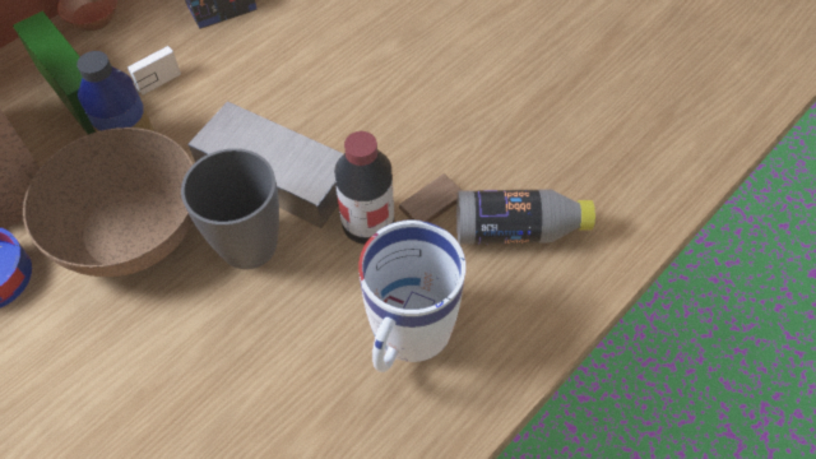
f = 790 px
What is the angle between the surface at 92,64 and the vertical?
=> Around 89°
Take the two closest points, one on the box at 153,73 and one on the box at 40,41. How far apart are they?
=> Around 4.0 cm
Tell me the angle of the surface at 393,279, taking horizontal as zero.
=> Around 85°
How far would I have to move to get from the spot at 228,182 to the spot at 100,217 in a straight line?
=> Around 15.7 cm
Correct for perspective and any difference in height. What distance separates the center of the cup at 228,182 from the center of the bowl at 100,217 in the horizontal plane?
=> Around 12.7 cm
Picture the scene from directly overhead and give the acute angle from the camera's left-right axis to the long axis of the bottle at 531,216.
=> Around 1°
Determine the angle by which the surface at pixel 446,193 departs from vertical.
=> Around 90°
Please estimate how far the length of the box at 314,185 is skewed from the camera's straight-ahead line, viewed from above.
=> Around 60°
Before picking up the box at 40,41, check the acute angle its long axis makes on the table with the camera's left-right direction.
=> Around 51°
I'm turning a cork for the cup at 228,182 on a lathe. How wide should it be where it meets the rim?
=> Around 8.0 cm
